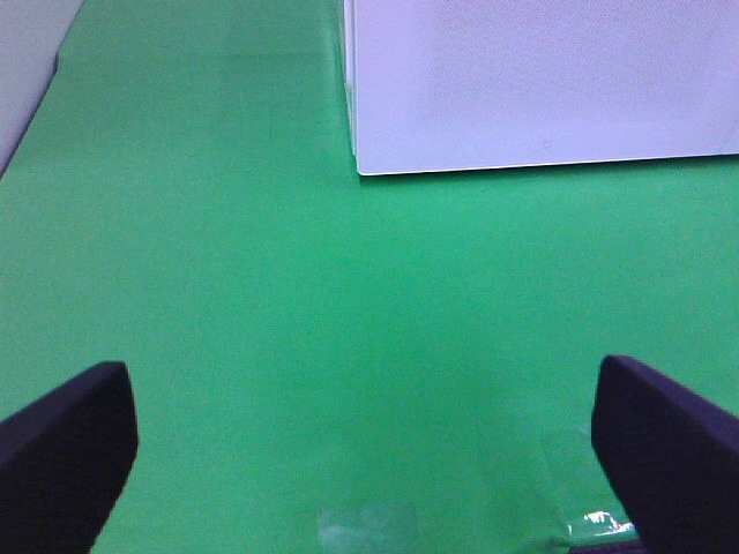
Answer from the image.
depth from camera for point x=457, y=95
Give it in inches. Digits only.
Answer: 18.8
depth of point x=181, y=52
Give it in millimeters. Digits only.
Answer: 704
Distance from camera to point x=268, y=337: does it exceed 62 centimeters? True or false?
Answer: false
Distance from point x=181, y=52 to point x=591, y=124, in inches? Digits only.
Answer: 19.1
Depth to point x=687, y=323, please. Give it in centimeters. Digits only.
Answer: 44.6
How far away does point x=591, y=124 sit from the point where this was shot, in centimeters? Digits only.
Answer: 51.8
